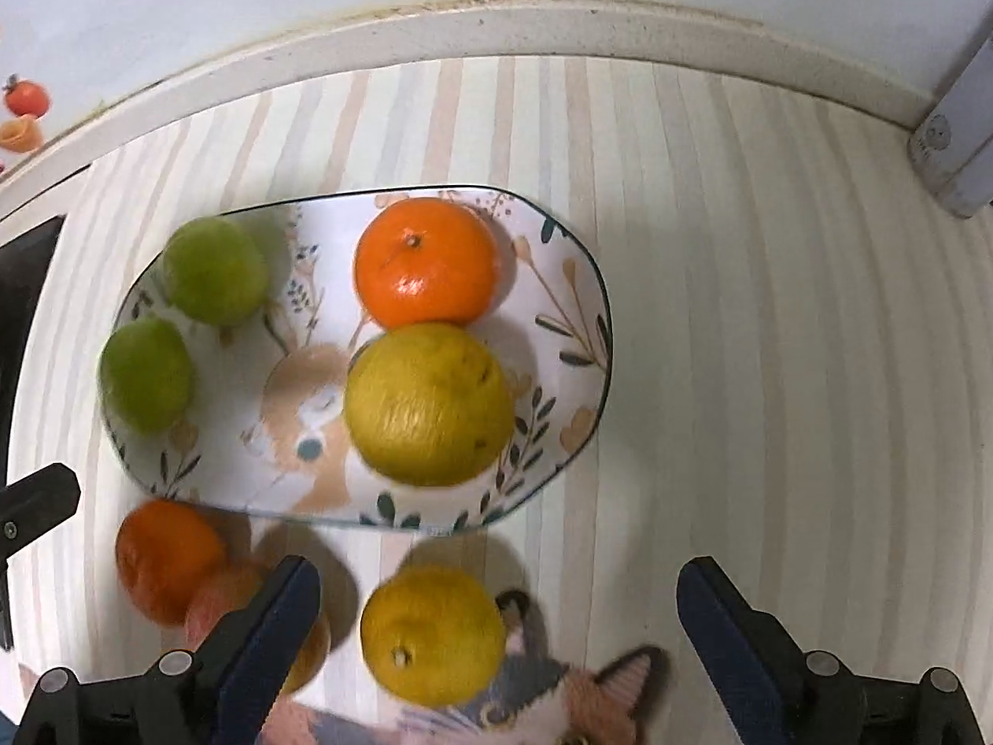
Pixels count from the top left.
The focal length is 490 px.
Prompt: How far into the scene is the oval patterned plate, counting from the camera? [cm] Digits only.
Response: 21.9

Prompt: If you measured from the camera, would the yellowish fruit at pixel x=427, y=406 or the green apple at pixel x=213, y=264 be closer?
Response: yellowish fruit

Prompt: Looking at the picture, what's the actual width of the yellowish fruit at pixel x=427, y=406? [cm] Digits only.
Response: 5.9

